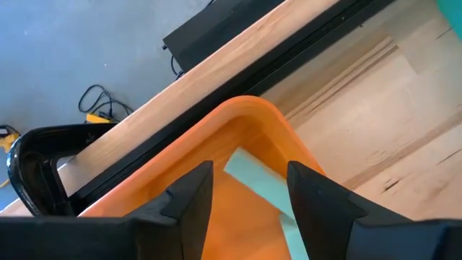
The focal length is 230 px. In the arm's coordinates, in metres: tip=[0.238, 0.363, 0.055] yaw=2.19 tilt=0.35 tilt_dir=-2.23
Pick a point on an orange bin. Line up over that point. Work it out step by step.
Orange bin: at (246, 123)
Where the gripper would land: (255, 163)
Offset right in the image ≈ -0.007 m
Offset up in the image ≈ 0.025 m
Image right, in the arm's axes = (cos(yaw), sin(yaw)) = (cos(2.19), sin(2.19)) = (-0.580, 0.814)
Image up, in the arm's axes = (-sin(yaw), cos(yaw)) = (-0.814, -0.580)
Move = offset right × image right + offset up × image up = -0.007 × (-0.580, 0.814) + 0.025 × (-0.814, -0.580) = (-0.016, -0.020) m
Target = tip + move = (0.238, 0.363) + (-0.016, -0.020) = (0.222, 0.343) m
Length of the move = √((-0.016)² + (-0.020)²) = 0.026 m
Lined up already (within 0.02 m)? 0.026 ≥ 0.02, so no
